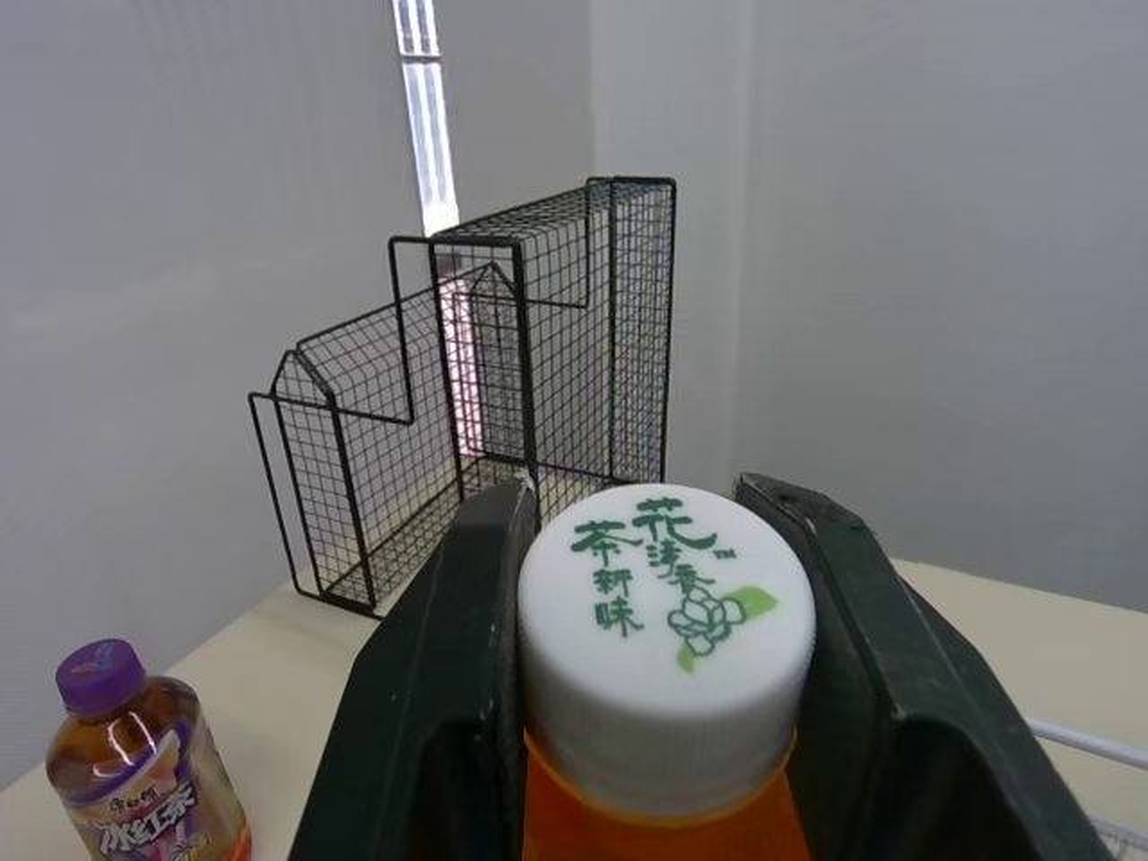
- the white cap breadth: 3 centimeters
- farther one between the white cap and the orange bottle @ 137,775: the orange bottle
